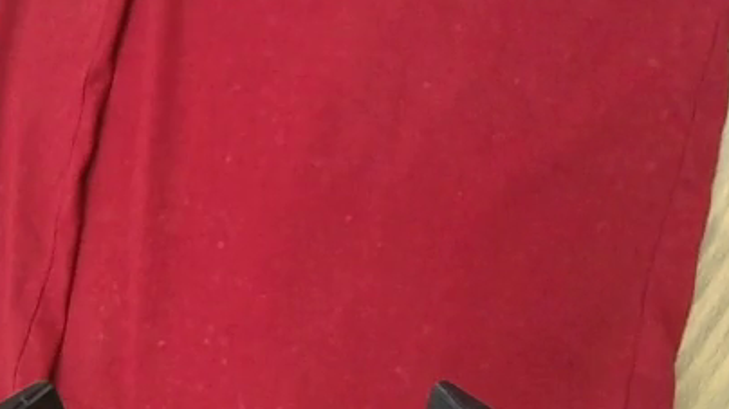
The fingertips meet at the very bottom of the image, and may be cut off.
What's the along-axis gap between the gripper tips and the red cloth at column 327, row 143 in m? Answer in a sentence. I'd say 0.168 meters.
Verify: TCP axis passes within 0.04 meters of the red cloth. Nope
